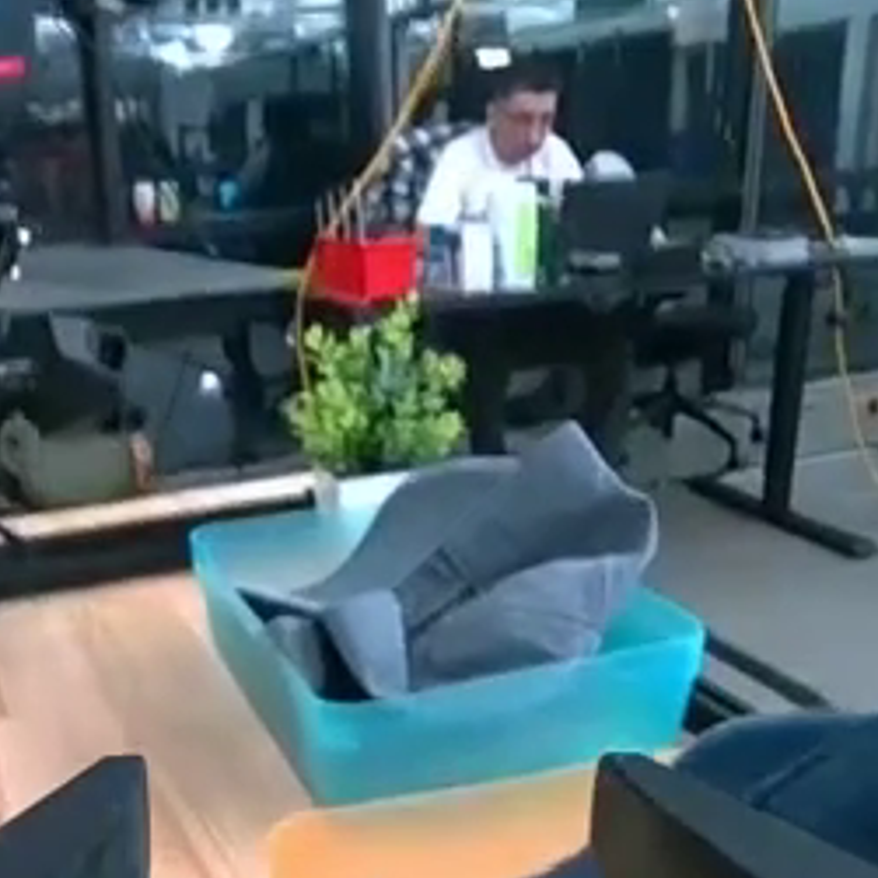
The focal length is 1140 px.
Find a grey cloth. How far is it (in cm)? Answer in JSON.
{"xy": [484, 582], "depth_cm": 60.9}
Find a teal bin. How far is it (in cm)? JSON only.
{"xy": [547, 718], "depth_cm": 49.0}
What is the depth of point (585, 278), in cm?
268.4
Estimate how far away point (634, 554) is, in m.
0.551
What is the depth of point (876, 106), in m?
4.506
